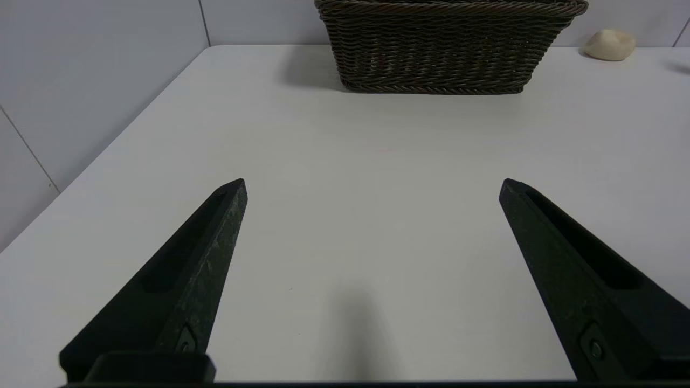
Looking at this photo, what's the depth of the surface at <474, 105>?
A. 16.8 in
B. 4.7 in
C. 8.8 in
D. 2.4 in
A. 16.8 in
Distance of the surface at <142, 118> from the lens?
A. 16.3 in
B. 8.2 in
A. 16.3 in
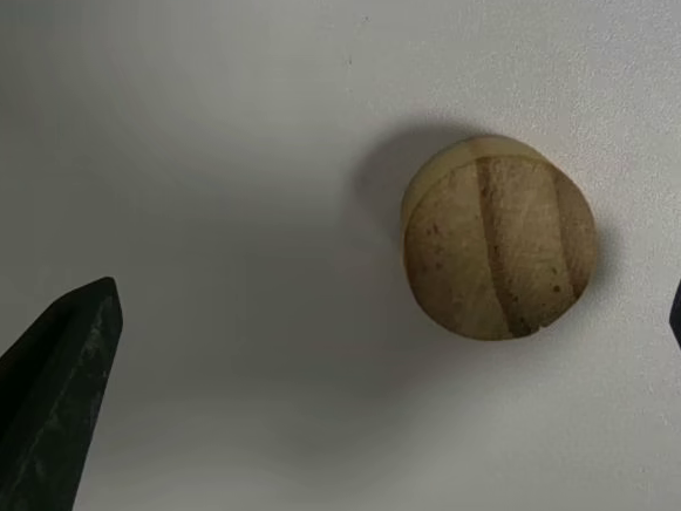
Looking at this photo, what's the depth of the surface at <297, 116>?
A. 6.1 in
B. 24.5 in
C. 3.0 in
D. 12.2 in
A. 6.1 in
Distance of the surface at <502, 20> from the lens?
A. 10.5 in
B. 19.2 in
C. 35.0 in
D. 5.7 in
D. 5.7 in
